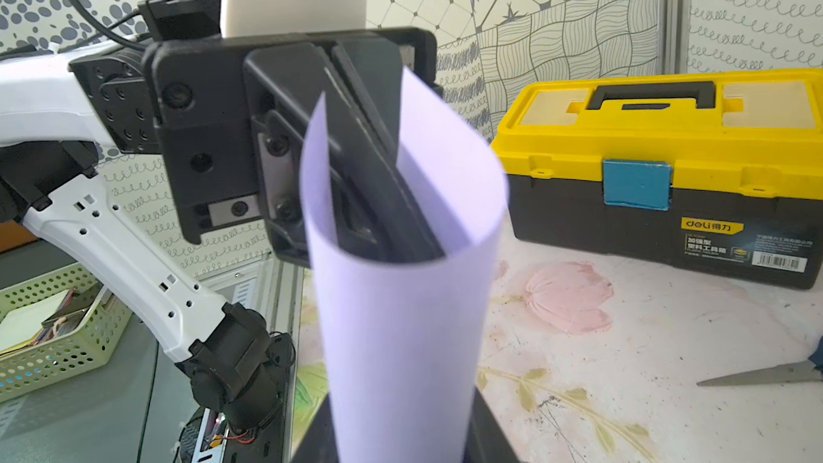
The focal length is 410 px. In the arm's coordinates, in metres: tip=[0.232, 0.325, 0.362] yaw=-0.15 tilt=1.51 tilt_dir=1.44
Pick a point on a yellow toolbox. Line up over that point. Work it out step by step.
Yellow toolbox: pixel (710, 172)
Where the gripper would land: below the image
Error right in the image ≈ 0.276 m
Error up in the image ≈ 0.300 m
Image right, in the arm's axes = (cos(yaw), sin(yaw)) = (cos(-0.15), sin(-0.15)) = (0.989, -0.149)
Image up, in the arm's axes = (-sin(yaw), cos(yaw)) = (0.149, 0.989)
Move = error right × image right + error up × image up = 0.276 × (0.989, -0.149) + 0.300 × (0.149, 0.989) = (0.318, 0.256) m
New position = tip + move = (0.232, 0.325) + (0.318, 0.256) = (0.550, 0.581) m
Distance to move = √(0.318² + 0.256²) = 0.408 m
Already lined up (within 0.02 m)? 0.408 ≥ 0.02, so no
